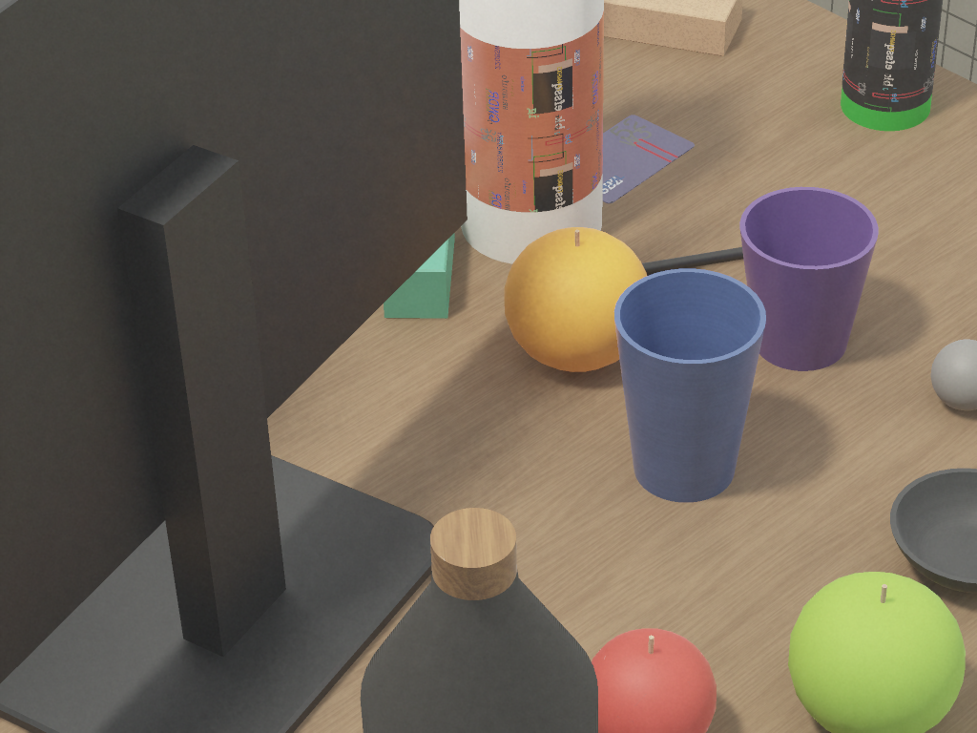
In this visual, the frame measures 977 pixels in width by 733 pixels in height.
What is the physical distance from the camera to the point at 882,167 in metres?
1.532

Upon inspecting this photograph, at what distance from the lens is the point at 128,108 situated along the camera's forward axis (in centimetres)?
103.0

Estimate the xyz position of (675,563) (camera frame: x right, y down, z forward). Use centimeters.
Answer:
(9.8, 10.4, 126.5)

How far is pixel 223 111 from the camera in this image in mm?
1095

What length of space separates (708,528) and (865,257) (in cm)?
17.9

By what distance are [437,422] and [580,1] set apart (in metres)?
0.251

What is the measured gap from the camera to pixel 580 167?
1430 mm

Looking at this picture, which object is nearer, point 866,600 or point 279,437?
point 866,600

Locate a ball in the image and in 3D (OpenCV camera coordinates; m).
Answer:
(956, 374), at (0.258, 0.004, 1.327)

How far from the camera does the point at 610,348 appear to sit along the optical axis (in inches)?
53.10

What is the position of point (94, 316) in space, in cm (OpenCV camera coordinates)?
(-17.3, -2.2, 105.9)

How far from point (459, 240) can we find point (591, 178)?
0.313ft

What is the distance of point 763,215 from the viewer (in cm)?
137.5

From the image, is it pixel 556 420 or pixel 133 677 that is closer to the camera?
pixel 133 677

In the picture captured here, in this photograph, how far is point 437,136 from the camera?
128.4 cm

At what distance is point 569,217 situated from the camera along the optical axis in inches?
57.00

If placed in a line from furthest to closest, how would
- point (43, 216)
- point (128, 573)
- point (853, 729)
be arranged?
point (128, 573) > point (853, 729) > point (43, 216)

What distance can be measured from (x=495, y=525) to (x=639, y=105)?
79.1cm
